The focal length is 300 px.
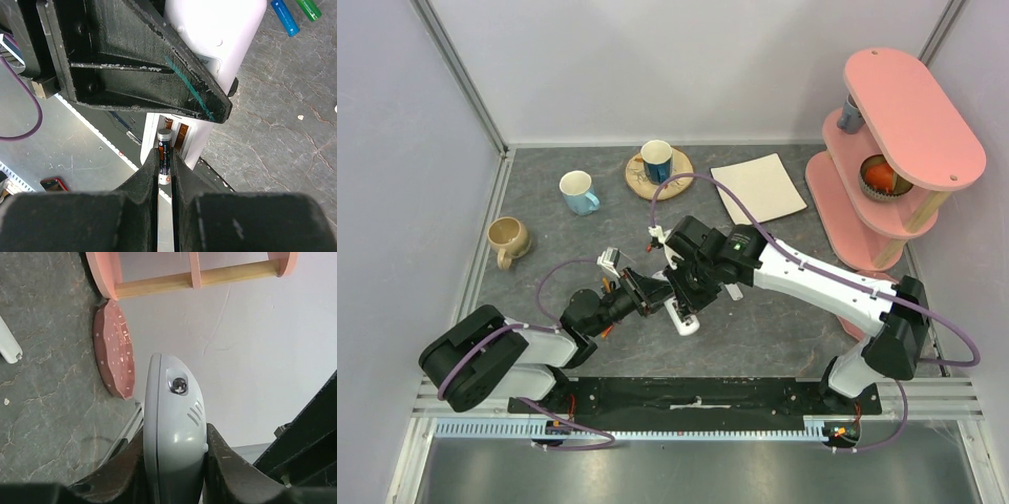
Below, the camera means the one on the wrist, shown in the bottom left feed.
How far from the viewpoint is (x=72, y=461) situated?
15.23 inches

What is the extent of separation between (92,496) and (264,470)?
4.35 inches

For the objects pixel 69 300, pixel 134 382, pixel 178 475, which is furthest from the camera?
pixel 134 382

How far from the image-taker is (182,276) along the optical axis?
0.571 metres

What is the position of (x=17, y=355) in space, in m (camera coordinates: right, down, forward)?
(-0.142, -0.020, 0.293)

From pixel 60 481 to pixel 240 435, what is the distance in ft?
1.870

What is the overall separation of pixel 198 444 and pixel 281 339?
71.5cm

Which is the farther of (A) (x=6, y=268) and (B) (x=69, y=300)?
(B) (x=69, y=300)

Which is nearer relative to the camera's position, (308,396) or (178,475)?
(178,475)

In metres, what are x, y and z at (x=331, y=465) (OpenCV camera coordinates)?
(0.077, 0.041, 0.137)

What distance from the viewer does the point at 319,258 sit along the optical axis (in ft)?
2.253

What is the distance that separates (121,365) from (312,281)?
481 millimetres

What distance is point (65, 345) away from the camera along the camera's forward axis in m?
0.417

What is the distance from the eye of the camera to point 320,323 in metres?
0.724

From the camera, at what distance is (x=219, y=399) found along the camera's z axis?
79.7 cm

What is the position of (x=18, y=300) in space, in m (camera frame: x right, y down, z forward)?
(-0.154, -0.080, 0.323)

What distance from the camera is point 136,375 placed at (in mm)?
799

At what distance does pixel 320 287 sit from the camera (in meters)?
0.703

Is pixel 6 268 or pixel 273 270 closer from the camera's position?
pixel 6 268

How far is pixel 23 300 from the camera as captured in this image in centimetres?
33.3

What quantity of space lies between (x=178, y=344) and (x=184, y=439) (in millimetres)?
690

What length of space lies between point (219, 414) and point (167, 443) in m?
0.741

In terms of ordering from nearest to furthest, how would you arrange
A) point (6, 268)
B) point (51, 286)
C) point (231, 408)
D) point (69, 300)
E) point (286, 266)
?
point (6, 268) < point (51, 286) < point (69, 300) < point (286, 266) < point (231, 408)
